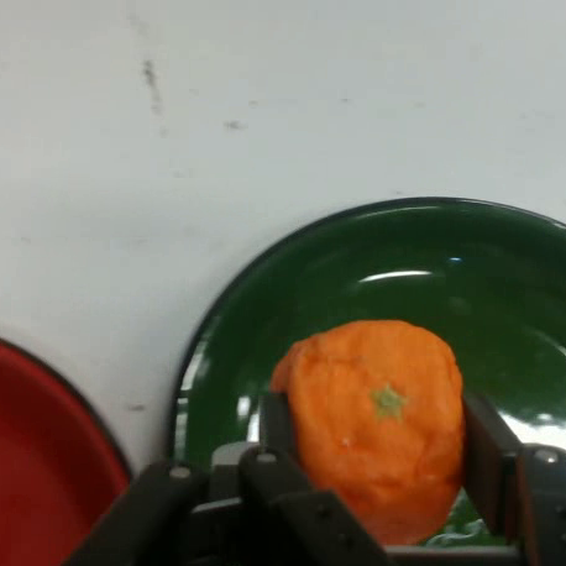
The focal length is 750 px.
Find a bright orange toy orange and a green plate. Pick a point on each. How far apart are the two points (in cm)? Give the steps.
Bright orange toy orange: pixel (373, 388), depth ≈ 17.2 cm
Green plate: pixel (535, 305), depth ≈ 33.1 cm
Offset in the image plane ≈ 9.9 cm
Depth offset = 33.1 - 17.2 = 15.9 cm
Straight-line distance = √(offset in the image plane² + depth offset²) = √(9.9² + 15.9²) = 18.7 cm
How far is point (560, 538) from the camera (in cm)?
10.6
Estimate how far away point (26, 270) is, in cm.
36.2
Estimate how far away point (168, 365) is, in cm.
33.6
